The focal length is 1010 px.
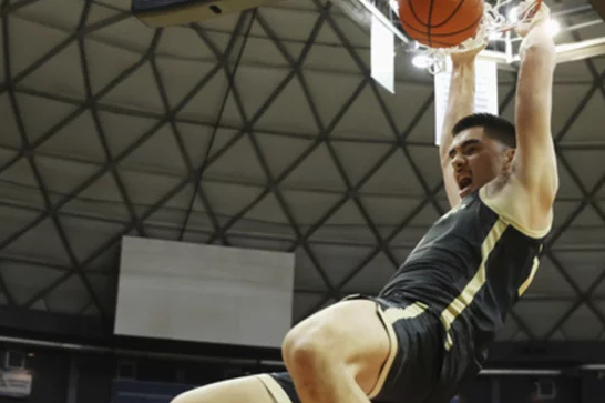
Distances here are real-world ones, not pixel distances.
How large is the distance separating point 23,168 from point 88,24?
12.2ft

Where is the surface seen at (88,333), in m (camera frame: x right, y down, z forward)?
(-4.93, 3.03, 23.27)

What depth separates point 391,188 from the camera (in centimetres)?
2342

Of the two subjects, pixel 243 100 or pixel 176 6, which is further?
pixel 243 100

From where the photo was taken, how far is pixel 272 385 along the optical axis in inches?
146

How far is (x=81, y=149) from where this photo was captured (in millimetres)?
21988

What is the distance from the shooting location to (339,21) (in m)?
20.2

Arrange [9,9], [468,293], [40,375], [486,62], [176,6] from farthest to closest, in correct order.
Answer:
[40,375]
[9,9]
[486,62]
[176,6]
[468,293]

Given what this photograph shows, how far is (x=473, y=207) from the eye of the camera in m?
4.25

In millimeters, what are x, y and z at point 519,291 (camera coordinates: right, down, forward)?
(955, 396, 4438)

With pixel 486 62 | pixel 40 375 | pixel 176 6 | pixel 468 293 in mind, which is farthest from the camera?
pixel 40 375

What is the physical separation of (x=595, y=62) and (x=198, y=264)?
9.64 meters

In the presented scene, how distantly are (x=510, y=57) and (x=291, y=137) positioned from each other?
10.4m

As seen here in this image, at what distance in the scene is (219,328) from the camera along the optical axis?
74.3 ft

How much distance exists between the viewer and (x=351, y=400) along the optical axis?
11.2ft

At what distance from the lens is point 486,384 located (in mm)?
25399

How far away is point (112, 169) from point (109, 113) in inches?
54.2

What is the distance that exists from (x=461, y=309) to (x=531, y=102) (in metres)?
0.97

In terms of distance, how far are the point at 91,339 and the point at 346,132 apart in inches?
297

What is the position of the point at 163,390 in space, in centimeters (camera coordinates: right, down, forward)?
(-321, 435, 2335)

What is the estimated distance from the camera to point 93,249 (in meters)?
23.2

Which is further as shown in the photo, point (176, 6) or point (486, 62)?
point (486, 62)

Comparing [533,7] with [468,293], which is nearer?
[468,293]
